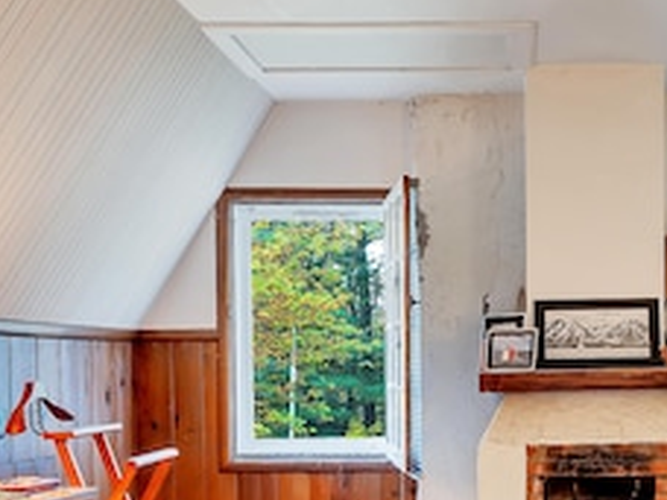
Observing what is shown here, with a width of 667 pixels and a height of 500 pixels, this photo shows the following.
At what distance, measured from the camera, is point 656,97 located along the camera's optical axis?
13.2ft

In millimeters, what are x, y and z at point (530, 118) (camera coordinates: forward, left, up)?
(4151, -860, 574)

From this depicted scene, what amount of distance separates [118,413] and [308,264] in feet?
3.79

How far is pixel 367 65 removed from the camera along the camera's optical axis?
4319 millimetres

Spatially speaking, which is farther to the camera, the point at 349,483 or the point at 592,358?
the point at 349,483

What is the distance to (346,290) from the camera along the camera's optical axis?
16.5 ft

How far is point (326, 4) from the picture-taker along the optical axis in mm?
3631

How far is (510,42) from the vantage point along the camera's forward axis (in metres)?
3.90

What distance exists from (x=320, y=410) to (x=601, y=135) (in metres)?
2.03

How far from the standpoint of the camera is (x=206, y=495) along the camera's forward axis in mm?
4930

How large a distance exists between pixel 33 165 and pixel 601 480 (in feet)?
8.25

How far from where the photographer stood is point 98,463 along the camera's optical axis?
186 inches

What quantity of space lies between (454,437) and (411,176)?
1.28m

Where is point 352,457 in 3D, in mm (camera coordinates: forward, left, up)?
(4834, -103, -1042)

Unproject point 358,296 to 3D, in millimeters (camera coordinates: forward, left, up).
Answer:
(5030, -146, -245)

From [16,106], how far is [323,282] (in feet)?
6.78

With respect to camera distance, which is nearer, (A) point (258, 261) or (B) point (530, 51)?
(B) point (530, 51)

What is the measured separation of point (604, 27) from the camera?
3.64 m

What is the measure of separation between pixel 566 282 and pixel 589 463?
2.61 feet

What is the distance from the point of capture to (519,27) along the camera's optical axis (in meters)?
3.71

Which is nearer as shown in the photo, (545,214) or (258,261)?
(545,214)
